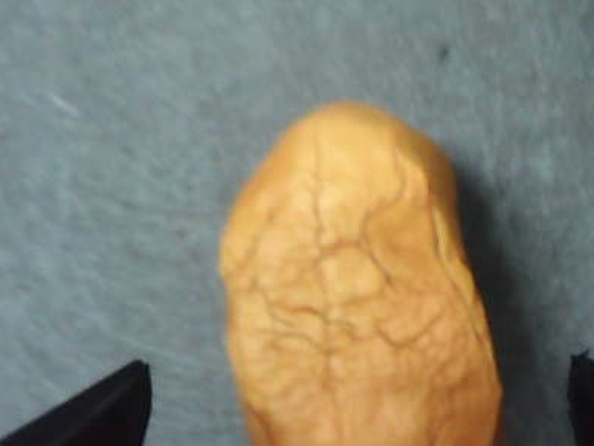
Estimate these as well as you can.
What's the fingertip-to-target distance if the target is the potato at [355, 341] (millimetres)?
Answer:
9 millimeters
